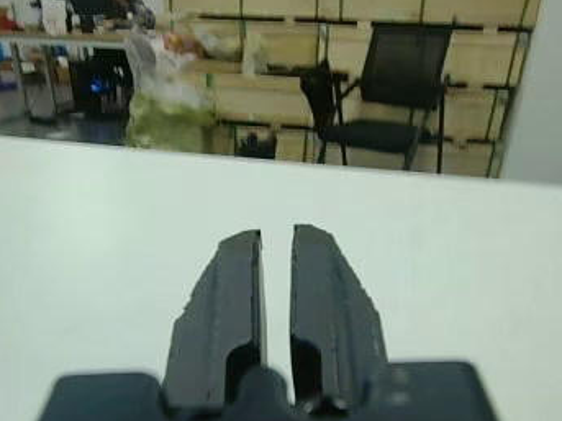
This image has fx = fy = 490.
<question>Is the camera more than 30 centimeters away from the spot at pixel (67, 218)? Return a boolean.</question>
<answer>True</answer>
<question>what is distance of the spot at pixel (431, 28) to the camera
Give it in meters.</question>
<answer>2.302</answer>
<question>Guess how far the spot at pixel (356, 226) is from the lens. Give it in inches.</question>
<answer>17.1</answer>
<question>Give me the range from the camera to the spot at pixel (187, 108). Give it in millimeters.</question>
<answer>2447</answer>
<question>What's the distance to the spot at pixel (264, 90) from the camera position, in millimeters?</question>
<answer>2653</answer>
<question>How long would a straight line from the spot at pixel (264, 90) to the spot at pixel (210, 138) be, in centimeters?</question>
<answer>38.3</answer>
